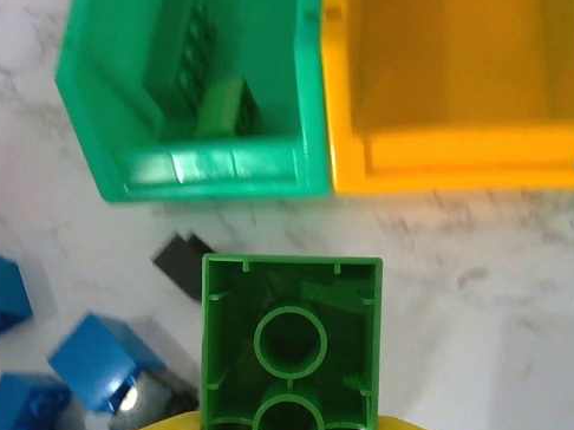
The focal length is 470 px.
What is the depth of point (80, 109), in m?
0.21
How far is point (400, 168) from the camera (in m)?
0.21
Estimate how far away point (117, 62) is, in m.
0.23
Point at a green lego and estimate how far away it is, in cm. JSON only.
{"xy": [228, 113], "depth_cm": 23.8}
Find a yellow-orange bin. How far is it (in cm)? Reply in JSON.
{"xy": [467, 80], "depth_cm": 24.7}
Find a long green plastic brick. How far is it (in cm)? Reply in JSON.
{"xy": [291, 323], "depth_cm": 8.5}
